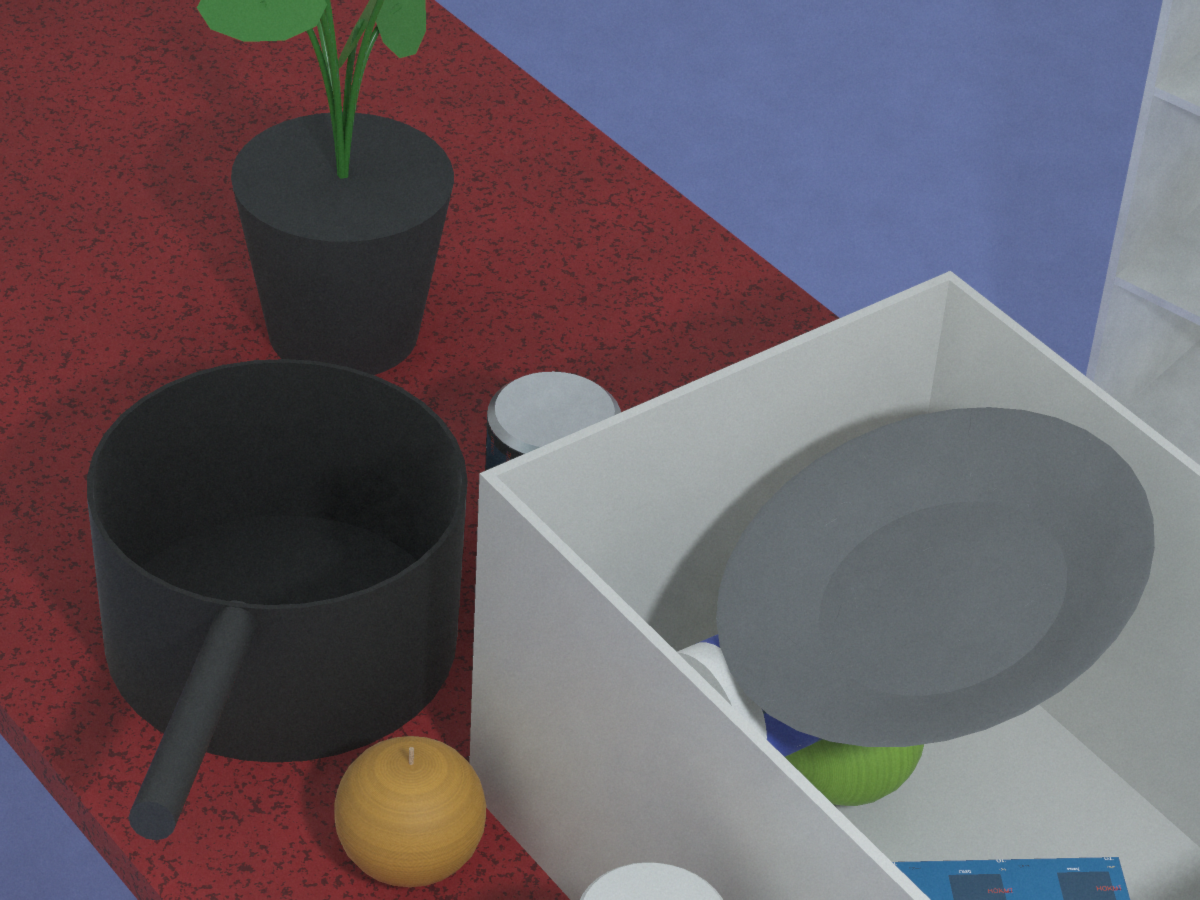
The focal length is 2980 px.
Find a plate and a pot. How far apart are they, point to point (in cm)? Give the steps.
Plate: at (935, 577), depth ≈ 144.4 cm
Pot: at (274, 530), depth ≈ 170.7 cm
Offset across the image ≈ 34.9 cm
Depth offset = 170.7 − 144.4 = 26.3 cm
Total distance = √(offset across the image² + depth offset²) = √(34.9² + 26.3²) = 43.7 cm
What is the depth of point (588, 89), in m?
3.657
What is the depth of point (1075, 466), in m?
1.446
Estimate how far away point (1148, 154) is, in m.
2.403
